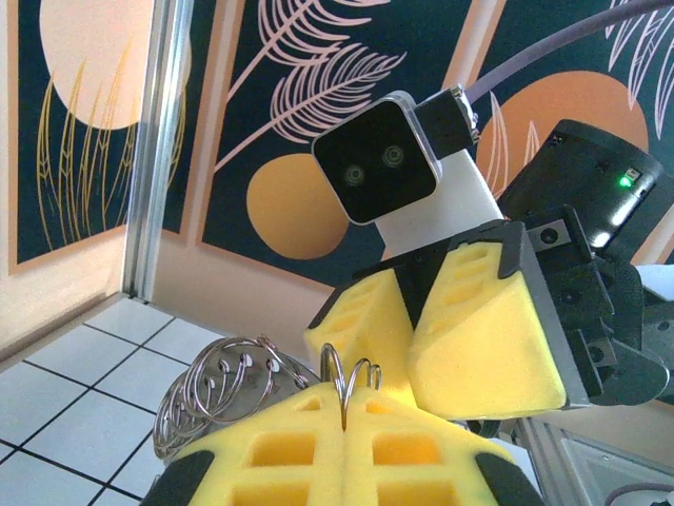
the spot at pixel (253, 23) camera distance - 60.4cm
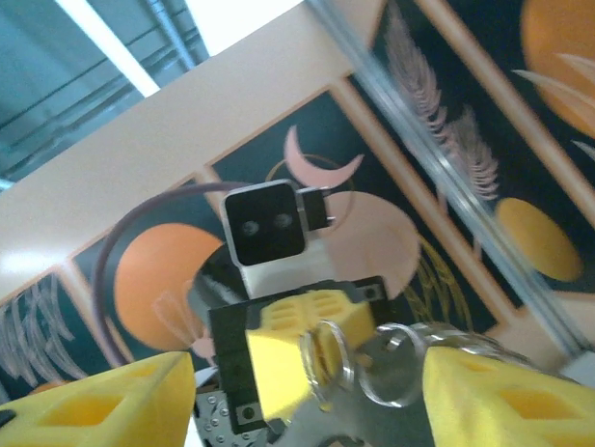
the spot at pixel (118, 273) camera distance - 79.3cm
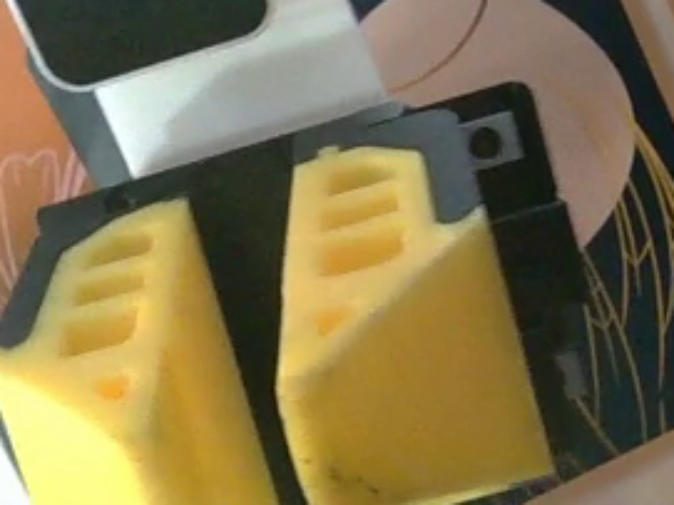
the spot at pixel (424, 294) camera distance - 11.1cm
